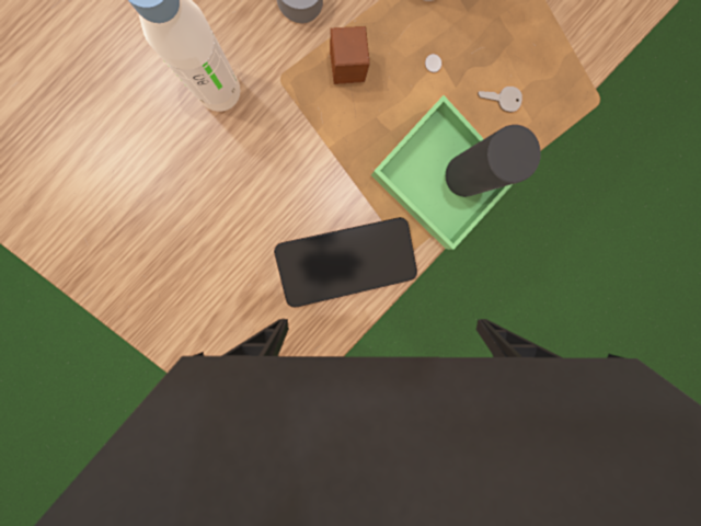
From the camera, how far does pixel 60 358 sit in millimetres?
1182

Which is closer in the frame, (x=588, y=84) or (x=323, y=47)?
(x=323, y=47)

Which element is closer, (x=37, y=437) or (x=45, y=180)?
(x=45, y=180)

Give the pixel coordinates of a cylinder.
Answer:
(494, 162)

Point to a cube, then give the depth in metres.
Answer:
(348,54), 0.268 metres

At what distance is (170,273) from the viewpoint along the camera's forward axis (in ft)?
0.990

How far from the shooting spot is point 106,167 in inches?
11.27

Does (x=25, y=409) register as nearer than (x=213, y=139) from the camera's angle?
No

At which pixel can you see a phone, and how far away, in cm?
[345,262], 31.2 cm

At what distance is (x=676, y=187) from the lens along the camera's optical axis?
1420 mm

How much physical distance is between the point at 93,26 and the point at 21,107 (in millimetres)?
107

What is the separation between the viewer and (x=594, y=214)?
4.542 feet

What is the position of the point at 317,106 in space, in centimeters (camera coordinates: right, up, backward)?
(-3.6, 17.0, -30.2)

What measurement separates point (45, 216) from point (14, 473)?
1.757m

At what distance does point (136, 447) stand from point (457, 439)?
4.9cm

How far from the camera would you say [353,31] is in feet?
0.875

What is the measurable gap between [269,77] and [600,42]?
39.1 cm

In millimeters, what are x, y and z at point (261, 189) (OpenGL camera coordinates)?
(-98, 81, -304)

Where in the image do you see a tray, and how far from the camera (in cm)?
[428,175], 31.9 cm

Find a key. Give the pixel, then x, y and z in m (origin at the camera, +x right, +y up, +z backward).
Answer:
(505, 99), at (0.179, 0.189, -0.320)

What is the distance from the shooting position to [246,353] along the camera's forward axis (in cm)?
10.1

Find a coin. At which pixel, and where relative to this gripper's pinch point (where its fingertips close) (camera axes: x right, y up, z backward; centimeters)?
[433, 63], offset (7.9, 25.0, -18.9)

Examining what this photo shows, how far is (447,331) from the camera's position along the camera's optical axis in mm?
1356
